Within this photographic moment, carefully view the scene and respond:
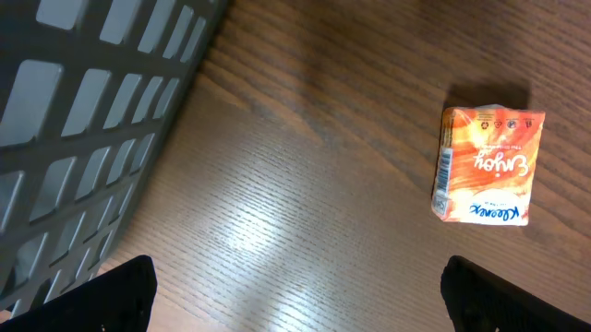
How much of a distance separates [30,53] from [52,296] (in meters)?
0.144

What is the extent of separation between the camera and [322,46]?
0.209 meters

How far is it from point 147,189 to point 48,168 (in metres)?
0.141

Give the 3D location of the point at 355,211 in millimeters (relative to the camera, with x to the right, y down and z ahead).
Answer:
(44, 34, 227)

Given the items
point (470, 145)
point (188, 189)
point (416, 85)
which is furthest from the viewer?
point (188, 189)

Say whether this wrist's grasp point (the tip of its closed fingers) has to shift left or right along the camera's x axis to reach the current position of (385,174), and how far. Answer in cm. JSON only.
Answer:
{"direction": "right", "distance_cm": 6.6}

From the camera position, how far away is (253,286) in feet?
0.807

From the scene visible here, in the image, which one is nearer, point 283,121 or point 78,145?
point 78,145

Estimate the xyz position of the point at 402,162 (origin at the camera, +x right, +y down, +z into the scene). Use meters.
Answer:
(0.076, -0.003, 0.218)

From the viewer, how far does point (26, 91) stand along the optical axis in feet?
0.261

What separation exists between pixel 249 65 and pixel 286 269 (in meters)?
0.159

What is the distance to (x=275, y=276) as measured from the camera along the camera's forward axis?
0.242 meters

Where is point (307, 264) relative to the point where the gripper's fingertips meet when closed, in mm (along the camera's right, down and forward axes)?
(9, 44, 143)

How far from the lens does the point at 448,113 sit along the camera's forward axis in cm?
19.7

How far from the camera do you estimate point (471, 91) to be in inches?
8.08

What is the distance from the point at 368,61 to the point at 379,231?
12.5cm

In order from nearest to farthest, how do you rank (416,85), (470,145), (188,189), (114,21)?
(114,21), (470,145), (416,85), (188,189)

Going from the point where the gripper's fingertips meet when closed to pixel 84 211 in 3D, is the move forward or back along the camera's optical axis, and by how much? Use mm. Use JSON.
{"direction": "forward", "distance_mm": 50}

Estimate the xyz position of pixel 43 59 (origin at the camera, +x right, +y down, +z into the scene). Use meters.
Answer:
(-0.068, -0.029, 0.079)

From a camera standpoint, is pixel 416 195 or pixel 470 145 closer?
pixel 470 145

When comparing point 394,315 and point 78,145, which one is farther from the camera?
point 394,315

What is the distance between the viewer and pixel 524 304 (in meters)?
0.063

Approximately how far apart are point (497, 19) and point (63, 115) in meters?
0.244

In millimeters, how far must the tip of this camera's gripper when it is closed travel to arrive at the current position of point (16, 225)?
97

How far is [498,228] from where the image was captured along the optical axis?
0.722 feet

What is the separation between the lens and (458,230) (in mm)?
223

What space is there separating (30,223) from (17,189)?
0.075 feet
